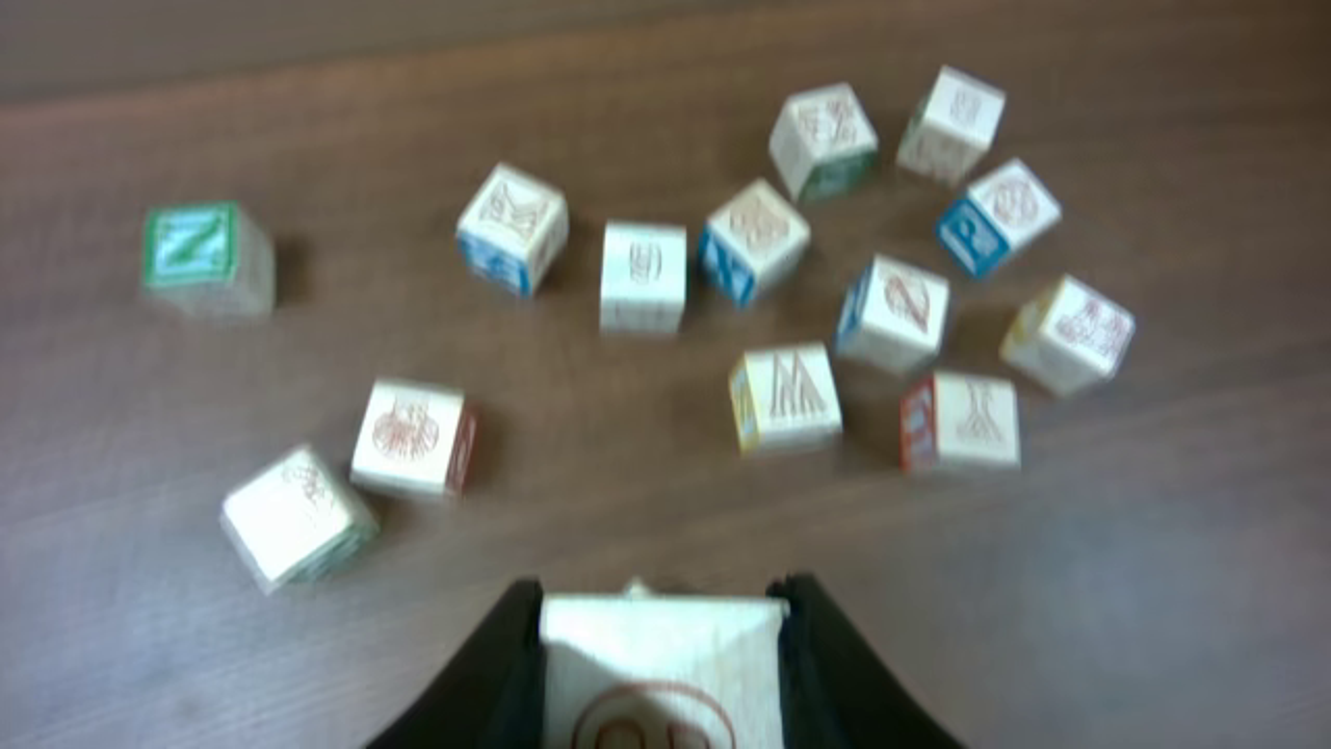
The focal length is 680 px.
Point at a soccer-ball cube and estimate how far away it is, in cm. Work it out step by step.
Position in the image: (1065, 344)
Opposite edges: (1042, 382), (1098, 295)
Apparent size = √((1098 - 1042)² + (382 - 295)²) = 103 px
Real size ≈ 3.9 cm
Depth = focal length × real size / apparent size = 680 × 3.9 / 103 = 25.7 cm
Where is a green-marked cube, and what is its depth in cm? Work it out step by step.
Position in the image: (204, 246)
Opposite edges: (209, 204), (209, 317)
Apparent size = 317 - 204 = 113 px
Real size ≈ 4.0 cm
Depth = focal length × real size / apparent size = 680 × 4.0 / 113 = 24.1 cm
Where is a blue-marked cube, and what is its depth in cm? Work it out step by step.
Position in the image: (1005, 211)
Opposite edges: (970, 185), (1020, 249)
Apparent size = √((1020 - 970)² + (249 - 185)²) = 81 px
Real size ≈ 3.2 cm
Depth = focal length × real size / apparent size = 680 × 3.2 / 81 = 26.9 cm
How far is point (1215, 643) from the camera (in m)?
0.25
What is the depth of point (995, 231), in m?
0.27
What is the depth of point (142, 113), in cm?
27.7
